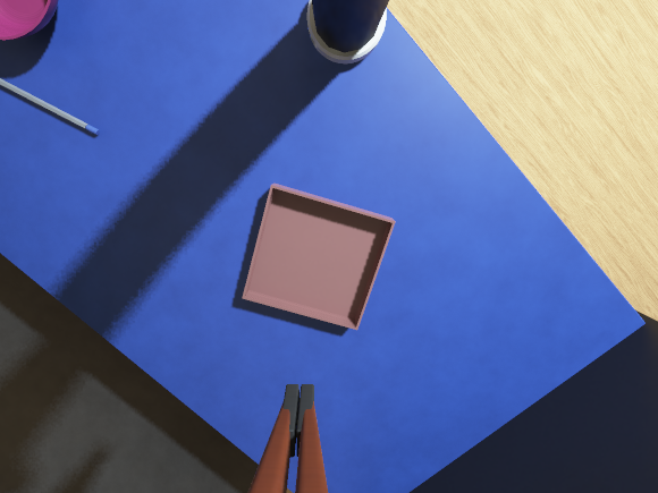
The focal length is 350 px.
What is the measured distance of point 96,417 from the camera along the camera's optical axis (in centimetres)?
72.7

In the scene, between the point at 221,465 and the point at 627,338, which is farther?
the point at 221,465

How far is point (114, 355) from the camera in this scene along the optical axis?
2.825 feet

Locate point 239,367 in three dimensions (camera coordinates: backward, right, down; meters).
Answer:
(-0.521, -0.134, 0.182)

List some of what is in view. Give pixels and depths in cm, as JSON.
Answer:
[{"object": "tray", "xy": [317, 256], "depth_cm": 47.4}, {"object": "bowl", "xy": [7, 0], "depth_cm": 39.1}, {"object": "pencil", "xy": [44, 104], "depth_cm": 41.7}]

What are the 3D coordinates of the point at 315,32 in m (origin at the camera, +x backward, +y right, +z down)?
(-0.388, -0.015, -0.244)

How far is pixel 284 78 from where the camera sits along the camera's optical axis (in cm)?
41.8

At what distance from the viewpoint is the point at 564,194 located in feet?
3.462

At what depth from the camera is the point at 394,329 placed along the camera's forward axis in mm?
505

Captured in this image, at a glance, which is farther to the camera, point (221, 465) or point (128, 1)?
point (221, 465)

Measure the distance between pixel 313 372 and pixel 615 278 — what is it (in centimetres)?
112.1

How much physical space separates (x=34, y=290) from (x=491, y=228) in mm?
995

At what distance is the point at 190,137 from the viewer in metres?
0.435

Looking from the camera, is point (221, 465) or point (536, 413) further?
point (221, 465)

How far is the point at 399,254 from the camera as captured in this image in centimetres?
47.6

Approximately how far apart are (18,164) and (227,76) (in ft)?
0.985

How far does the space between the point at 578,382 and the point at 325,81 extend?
21.71 inches

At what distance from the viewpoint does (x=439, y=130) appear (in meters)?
0.435
